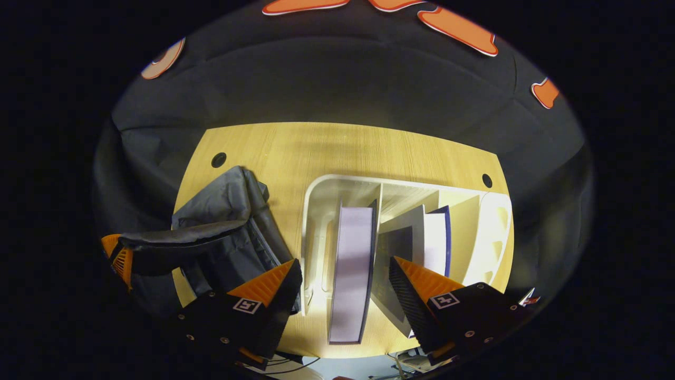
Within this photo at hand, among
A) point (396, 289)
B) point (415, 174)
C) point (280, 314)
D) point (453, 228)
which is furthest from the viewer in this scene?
point (415, 174)

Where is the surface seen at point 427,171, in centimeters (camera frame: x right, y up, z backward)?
(23.8, 7.0, -40.6)

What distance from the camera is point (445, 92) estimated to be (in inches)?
9.39

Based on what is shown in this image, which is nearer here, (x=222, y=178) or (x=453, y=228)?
(x=453, y=228)

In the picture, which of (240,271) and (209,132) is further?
(209,132)

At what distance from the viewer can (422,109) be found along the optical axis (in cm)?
31.9

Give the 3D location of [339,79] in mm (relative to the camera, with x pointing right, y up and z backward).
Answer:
(0, 255, -260)

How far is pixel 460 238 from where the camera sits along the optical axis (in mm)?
222

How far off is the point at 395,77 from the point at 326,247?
16.41 inches

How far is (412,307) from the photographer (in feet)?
0.24

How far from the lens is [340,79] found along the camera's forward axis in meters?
0.26

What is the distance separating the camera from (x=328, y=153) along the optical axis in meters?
0.41

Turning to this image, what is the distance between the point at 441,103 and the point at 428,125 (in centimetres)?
10.6

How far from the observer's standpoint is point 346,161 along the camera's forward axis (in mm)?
409

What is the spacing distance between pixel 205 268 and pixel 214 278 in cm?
3.4

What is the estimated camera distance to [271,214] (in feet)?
1.20

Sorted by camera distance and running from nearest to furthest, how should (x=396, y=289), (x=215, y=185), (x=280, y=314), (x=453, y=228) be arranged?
(x=280, y=314)
(x=396, y=289)
(x=453, y=228)
(x=215, y=185)

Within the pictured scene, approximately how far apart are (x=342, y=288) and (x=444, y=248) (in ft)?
0.33

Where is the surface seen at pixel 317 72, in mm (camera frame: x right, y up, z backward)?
(-42, 263, -240)

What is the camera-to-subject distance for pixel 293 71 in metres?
0.23

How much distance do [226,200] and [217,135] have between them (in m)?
0.31

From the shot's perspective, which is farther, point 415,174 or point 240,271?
point 415,174

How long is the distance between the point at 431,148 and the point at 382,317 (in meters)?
0.52
